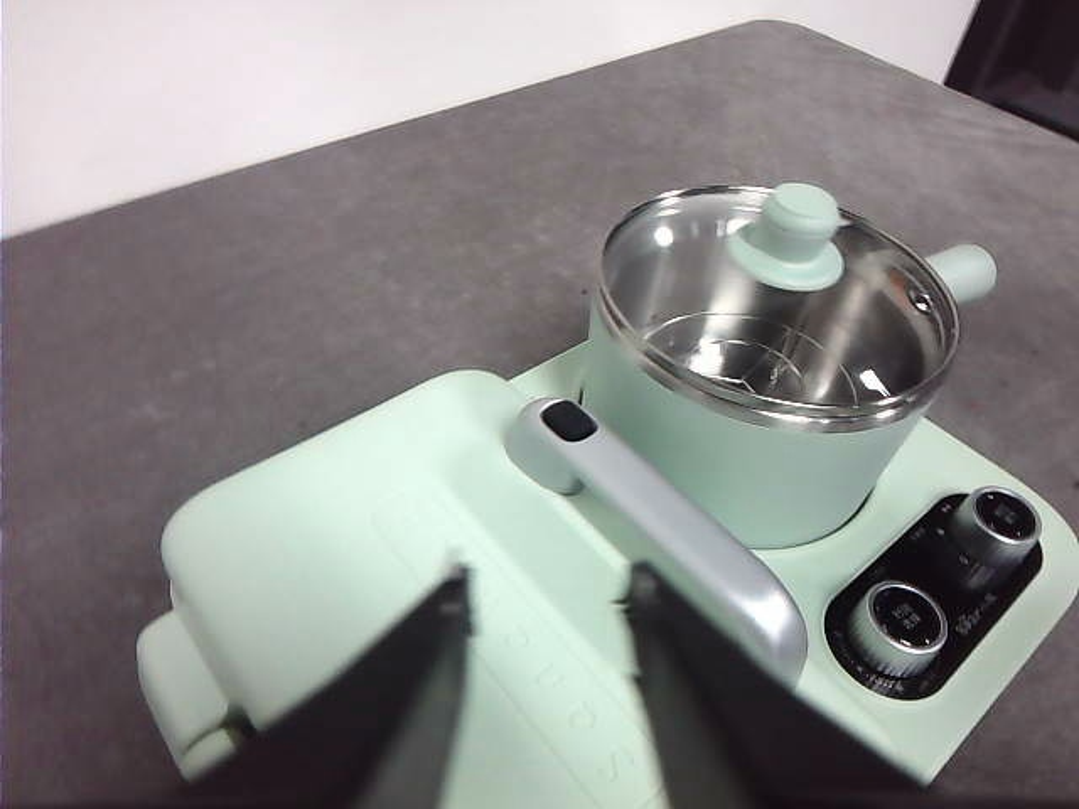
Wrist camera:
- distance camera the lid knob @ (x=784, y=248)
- Around 313mm.
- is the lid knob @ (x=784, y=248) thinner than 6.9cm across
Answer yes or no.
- Yes.
